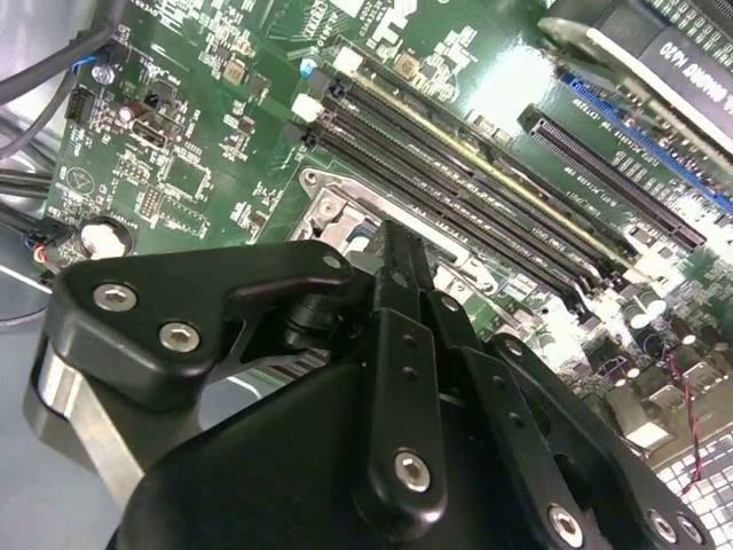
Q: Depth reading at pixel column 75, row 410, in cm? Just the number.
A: 7.1
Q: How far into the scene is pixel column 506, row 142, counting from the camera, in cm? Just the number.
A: 17.7
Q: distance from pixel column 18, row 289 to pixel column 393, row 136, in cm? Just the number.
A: 19.3
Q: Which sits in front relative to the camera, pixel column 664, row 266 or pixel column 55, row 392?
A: pixel column 55, row 392
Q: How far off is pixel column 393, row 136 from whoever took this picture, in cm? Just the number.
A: 17.8
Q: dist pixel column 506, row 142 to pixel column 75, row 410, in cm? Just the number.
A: 16.4
